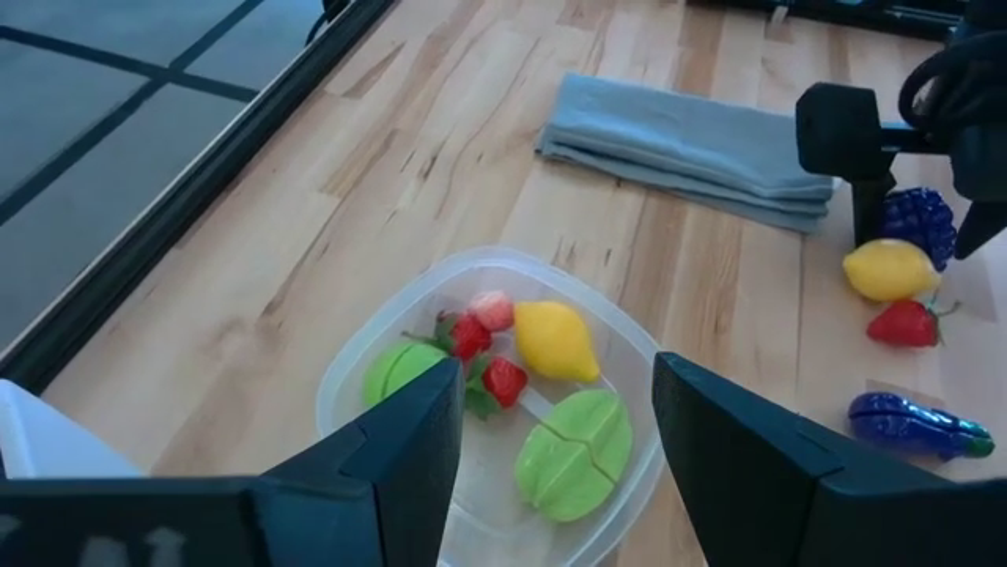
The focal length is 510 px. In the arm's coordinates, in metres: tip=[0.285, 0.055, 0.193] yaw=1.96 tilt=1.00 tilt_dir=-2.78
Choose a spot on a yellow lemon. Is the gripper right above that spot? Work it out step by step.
Yellow lemon: pixel (551, 328)
Where the gripper would land: (513, 553)
Gap right in the image ≈ 0.020 m
Gap up in the image ≈ 0.110 m
Image right, in the arm's axes = (cos(yaw), sin(yaw)) = (cos(1.96), sin(1.96)) = (-0.379, 0.925)
Image up, in the arm's axes = (-sin(yaw), cos(yaw)) = (-0.925, -0.379)
Move = gap right · image right + gap up · image up = 0.020 · (-0.379, 0.925) + 0.110 · (-0.925, -0.379) = (-0.109, -0.023) m
Goal = tip + move = (0.285, 0.055) + (-0.109, -0.023) = (0.176, 0.032) m
Distance to move = √((-0.109)² + (-0.023)²) = 0.111 m
Lined up (within 0.02 m)? 0.111 ≥ 0.02, so no
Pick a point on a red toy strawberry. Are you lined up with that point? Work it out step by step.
Red toy strawberry: pixel (903, 328)
Where the gripper would land: (513, 553)
Gap right in the image ≈ 0.251 m
Gap up in the image ≈ 0.126 m
Image right, in the arm's axes = (cos(yaw), sin(yaw)) = (cos(1.96), sin(1.96)) = (-0.379, 0.925)
Image up, in the arm's axes = (-sin(yaw), cos(yaw)) = (-0.925, -0.379)
Move = gap right · image right + gap up · image up = 0.251 · (-0.379, 0.925) + 0.126 · (-0.925, -0.379) = (-0.212, 0.184) m
Goal = tip + move = (0.285, 0.055) + (-0.212, 0.184) = (0.073, 0.239) m
Distance to move = √((-0.212)² + 0.184²) = 0.281 m
Lined up (within 0.02 m)? 0.281 ≥ 0.02, so no
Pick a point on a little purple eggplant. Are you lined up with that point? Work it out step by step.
Little purple eggplant: pixel (900, 426)
Where the gripper would land: (513, 553)
Gap right in the image ≈ 0.216 m
Gap up in the image ≈ 0.060 m
Image right, in the arm's axes = (cos(yaw), sin(yaw)) = (cos(1.96), sin(1.96)) = (-0.379, 0.925)
Image up, in the arm's axes = (-sin(yaw), cos(yaw)) = (-0.925, -0.379)
Move = gap right · image right + gap up · image up = 0.216 · (-0.379, 0.925) + 0.060 · (-0.925, -0.379) = (-0.137, 0.177) m
Goal = tip + move = (0.285, 0.055) + (-0.137, 0.177) = (0.148, 0.232) m
Distance to move = √((-0.137)² + 0.177²) = 0.224 m
Lined up (within 0.02 m)? 0.224 ≥ 0.02, so no
